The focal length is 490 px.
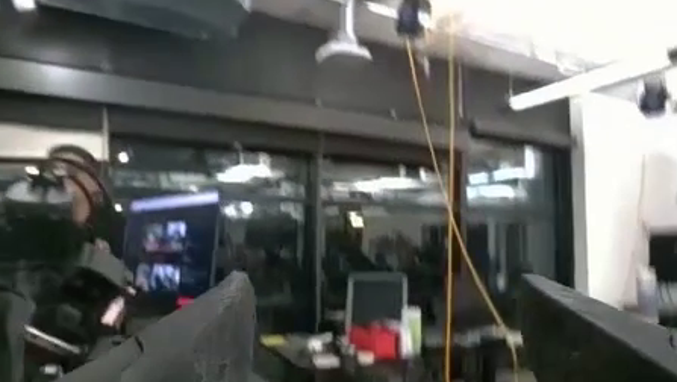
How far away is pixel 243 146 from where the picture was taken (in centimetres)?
376.5

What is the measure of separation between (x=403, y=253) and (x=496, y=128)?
149.1cm

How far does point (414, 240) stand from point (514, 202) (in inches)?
47.49

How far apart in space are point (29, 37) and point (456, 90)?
127.98 inches

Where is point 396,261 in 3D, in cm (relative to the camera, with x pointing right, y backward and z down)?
(50.1, -423.7, 61.3)

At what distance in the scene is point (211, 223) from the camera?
1.17 metres

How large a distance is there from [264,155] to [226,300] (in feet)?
12.63

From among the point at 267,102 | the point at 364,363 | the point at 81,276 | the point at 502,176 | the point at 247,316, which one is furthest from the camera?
the point at 502,176

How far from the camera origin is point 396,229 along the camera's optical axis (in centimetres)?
426.9

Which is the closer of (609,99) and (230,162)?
(230,162)

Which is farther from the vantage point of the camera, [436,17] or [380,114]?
[380,114]

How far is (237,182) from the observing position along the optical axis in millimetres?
3783

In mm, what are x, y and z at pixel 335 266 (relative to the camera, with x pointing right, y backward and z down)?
(-23, -4019, 617)

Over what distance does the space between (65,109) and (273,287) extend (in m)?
1.87

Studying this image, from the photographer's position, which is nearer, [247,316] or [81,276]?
[247,316]

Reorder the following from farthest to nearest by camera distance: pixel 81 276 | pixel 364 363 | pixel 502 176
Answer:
pixel 502 176, pixel 364 363, pixel 81 276

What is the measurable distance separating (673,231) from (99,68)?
12.165 ft

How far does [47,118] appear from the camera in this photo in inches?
122.63

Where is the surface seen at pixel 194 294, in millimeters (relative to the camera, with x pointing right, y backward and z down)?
(-347, -1181, 251)

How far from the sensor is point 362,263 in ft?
13.50

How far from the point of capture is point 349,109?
156.99 inches

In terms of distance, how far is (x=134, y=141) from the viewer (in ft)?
11.36

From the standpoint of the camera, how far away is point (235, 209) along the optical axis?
375.8cm
